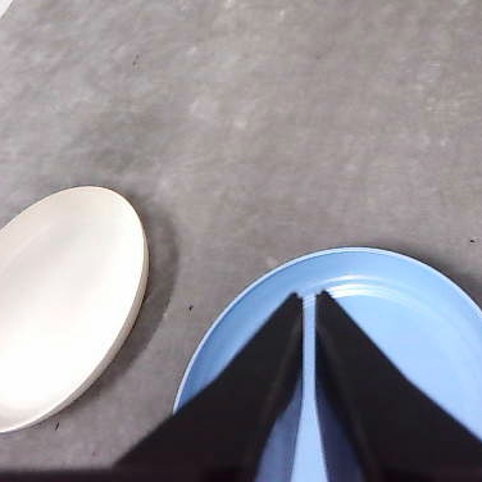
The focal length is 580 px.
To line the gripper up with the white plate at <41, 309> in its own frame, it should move 217 mm left and 205 mm down.
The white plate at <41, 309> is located 423 mm from the end effector's fingertips.
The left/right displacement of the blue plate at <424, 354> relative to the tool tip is 66 mm right.
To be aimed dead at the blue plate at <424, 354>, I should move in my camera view down.
